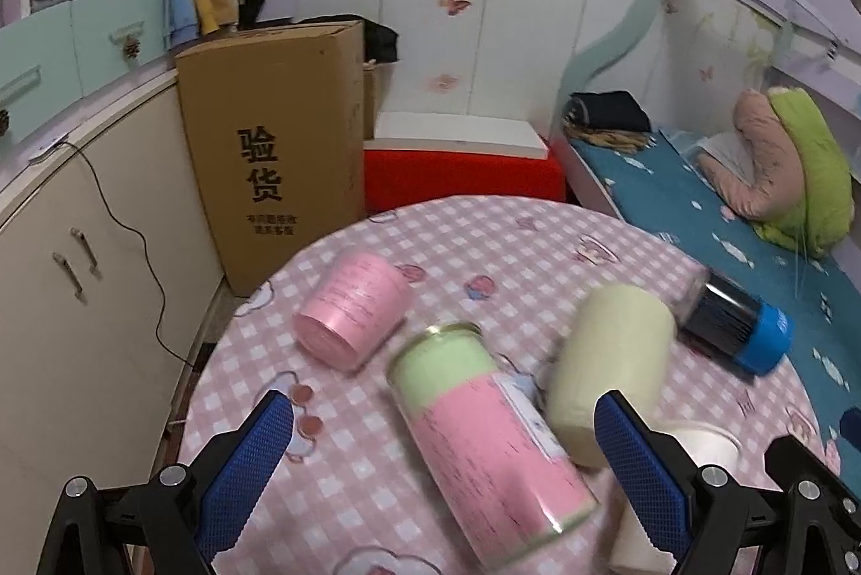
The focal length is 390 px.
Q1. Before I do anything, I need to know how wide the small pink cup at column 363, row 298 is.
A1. I'd put it at 5.8 centimeters.

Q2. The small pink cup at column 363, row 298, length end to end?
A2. It's 8.3 centimeters long.

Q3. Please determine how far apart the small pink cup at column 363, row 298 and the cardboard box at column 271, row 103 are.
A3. About 76.9 centimeters.

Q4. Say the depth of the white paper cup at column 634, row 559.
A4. Approximately 14.5 centimeters.

